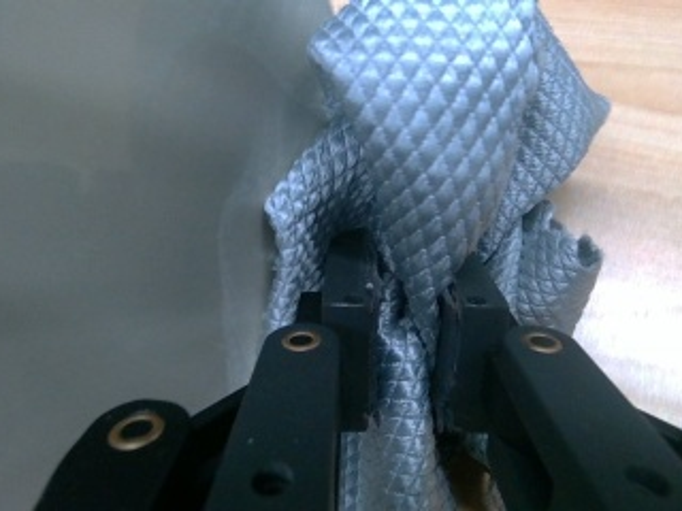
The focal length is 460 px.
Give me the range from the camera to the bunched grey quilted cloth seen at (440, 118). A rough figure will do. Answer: roughly 3 in
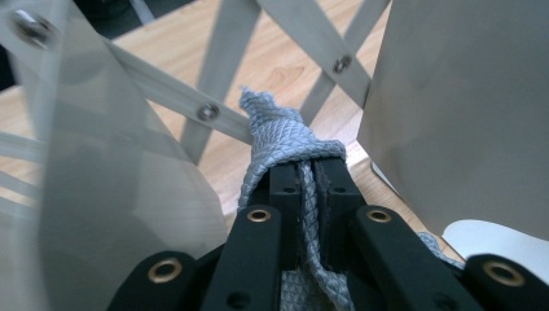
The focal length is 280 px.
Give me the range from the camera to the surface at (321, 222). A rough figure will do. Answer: roughly 3 in
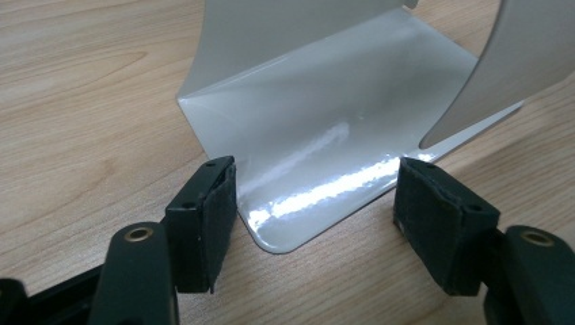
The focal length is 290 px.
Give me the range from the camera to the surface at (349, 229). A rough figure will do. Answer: roughly 6 in
